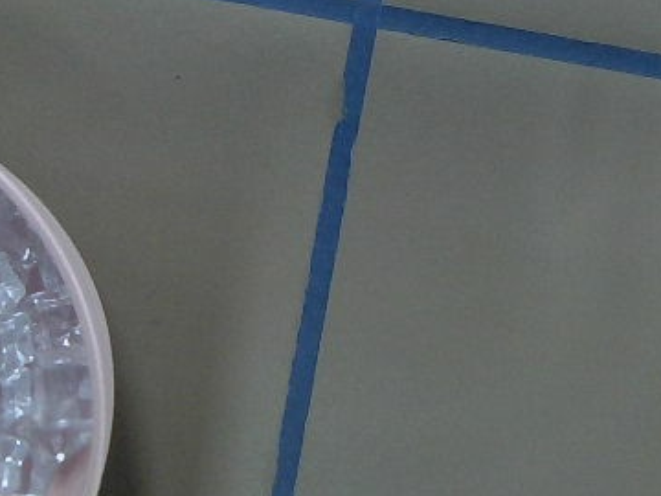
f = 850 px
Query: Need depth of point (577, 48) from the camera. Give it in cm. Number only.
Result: 34.1
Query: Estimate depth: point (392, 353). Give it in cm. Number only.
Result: 35.4
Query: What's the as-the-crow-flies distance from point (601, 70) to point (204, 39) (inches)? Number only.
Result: 6.4
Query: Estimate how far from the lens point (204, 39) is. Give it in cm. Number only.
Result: 34.6
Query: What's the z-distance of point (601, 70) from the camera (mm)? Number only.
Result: 342
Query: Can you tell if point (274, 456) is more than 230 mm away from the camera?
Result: yep
